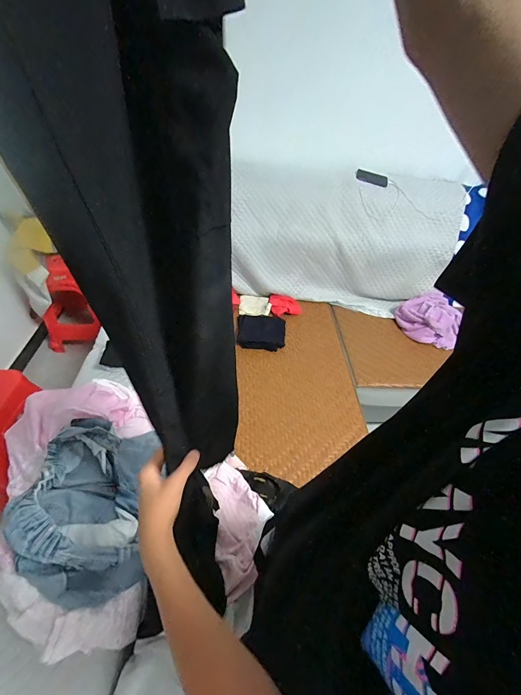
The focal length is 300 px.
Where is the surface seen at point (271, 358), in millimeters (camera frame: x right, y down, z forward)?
(51, 47, 1328)

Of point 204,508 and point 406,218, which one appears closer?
point 204,508

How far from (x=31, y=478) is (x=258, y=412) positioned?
0.667 m

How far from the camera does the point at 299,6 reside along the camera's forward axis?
81.0 centimetres

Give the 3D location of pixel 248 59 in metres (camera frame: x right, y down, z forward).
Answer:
(-0.047, -1.095, 1.145)

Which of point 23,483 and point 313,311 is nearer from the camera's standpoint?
point 23,483

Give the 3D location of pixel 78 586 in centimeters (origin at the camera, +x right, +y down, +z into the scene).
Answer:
(-32.6, 42.8, 54.0)

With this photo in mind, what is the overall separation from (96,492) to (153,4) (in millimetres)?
768

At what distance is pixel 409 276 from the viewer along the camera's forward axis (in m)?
1.609

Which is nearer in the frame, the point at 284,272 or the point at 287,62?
the point at 287,62

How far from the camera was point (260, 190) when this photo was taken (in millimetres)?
1322

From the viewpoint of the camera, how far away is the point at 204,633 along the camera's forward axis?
302 millimetres

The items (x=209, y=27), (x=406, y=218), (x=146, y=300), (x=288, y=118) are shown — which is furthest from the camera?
(x=406, y=218)

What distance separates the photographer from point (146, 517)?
37.3 cm

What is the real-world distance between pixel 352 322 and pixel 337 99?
92.4cm

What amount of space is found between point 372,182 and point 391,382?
3.175 ft

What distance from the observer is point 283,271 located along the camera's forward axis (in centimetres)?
156.5

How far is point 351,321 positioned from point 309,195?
0.644m

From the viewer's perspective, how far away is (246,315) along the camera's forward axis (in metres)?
1.480

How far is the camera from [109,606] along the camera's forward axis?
552 millimetres

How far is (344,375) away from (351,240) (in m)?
0.689

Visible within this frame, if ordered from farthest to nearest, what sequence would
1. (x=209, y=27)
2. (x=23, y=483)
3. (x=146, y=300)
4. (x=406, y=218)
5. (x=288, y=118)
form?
1. (x=406, y=218)
2. (x=288, y=118)
3. (x=23, y=483)
4. (x=146, y=300)
5. (x=209, y=27)

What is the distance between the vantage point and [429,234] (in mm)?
1558
